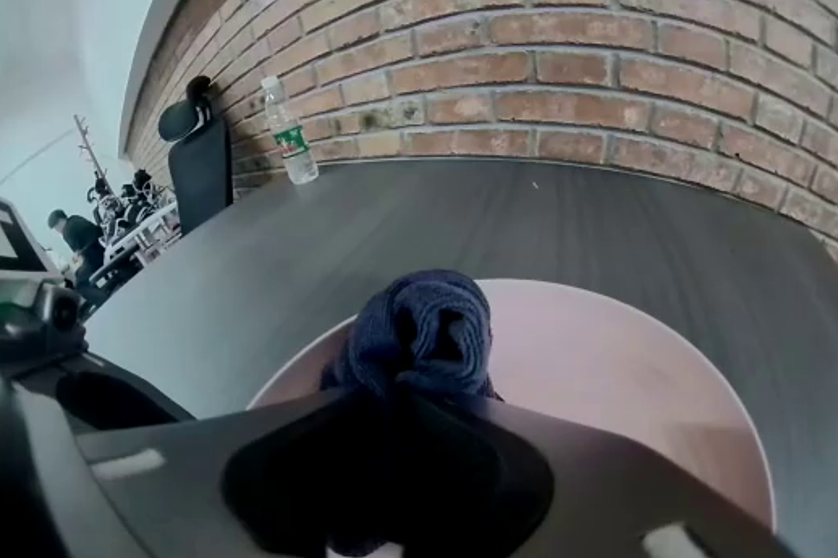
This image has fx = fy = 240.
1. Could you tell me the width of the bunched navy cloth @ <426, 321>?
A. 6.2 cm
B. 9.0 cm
A. 6.2 cm
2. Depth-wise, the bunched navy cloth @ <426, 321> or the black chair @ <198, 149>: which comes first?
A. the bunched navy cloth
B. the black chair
A. the bunched navy cloth
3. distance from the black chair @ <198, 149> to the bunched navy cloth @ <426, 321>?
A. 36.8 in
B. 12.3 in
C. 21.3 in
A. 36.8 in
